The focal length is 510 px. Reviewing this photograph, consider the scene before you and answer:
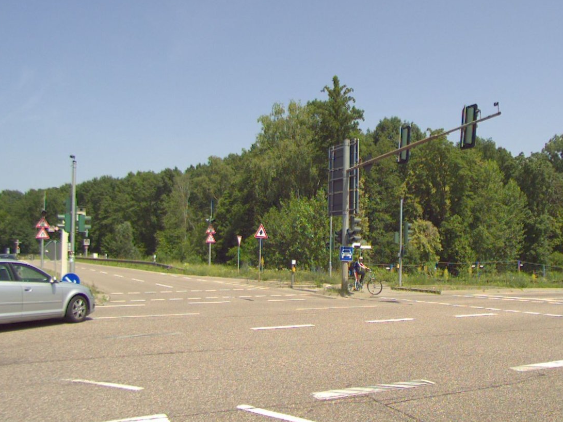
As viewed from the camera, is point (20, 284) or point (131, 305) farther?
point (131, 305)

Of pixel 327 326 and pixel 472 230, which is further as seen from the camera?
pixel 472 230

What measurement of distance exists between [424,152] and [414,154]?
71.8 inches

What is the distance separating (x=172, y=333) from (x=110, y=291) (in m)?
12.1

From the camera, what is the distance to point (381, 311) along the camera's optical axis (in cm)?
1360

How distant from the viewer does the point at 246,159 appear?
69.9 meters

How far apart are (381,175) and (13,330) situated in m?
62.9

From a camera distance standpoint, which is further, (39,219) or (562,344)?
(39,219)

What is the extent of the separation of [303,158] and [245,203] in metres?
12.5

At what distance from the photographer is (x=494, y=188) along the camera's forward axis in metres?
65.1

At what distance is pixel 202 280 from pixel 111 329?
18192 millimetres

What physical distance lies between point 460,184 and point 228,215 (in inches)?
1281

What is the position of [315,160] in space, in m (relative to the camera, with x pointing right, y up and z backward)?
(4.18, 5.78, -61.23)

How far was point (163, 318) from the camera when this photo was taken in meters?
11.6

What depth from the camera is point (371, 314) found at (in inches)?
495

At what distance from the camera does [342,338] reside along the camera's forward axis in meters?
9.01

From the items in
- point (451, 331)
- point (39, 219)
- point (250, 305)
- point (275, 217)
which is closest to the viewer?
point (451, 331)

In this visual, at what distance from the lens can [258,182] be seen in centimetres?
6624

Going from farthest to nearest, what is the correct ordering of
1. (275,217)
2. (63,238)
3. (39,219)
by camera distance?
(275,217), (39,219), (63,238)

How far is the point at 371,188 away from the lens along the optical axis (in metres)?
67.2

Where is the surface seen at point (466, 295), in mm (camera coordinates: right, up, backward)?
(7457, -3254, -19848)

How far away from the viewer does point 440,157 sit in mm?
66930

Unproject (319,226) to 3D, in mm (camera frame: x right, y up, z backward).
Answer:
(3286, -1243, -43083)
